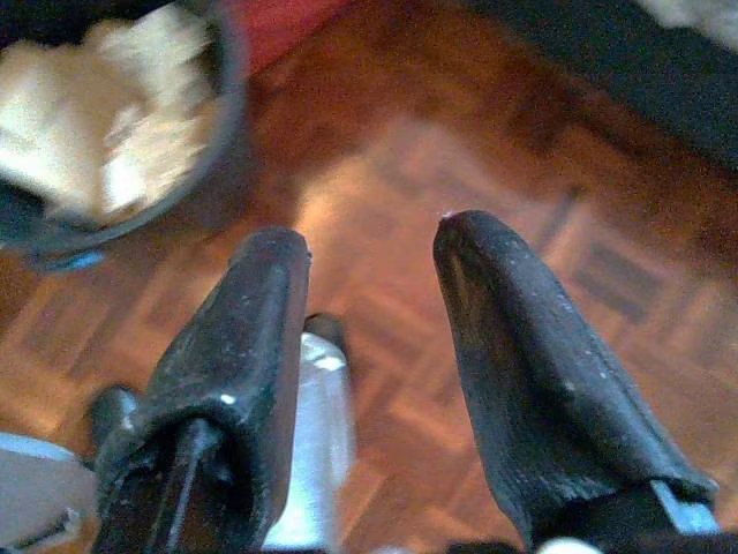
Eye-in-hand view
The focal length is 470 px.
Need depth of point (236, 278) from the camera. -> 7.1 cm.
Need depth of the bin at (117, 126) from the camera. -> 46.8 cm.
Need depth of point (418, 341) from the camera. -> 63.9 cm.
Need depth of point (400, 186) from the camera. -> 64.1 cm.
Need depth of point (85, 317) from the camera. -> 63.0 cm.
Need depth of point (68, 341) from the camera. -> 62.9 cm.
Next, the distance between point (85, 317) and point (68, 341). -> 4.0 cm.
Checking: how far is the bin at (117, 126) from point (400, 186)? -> 34.9 cm.
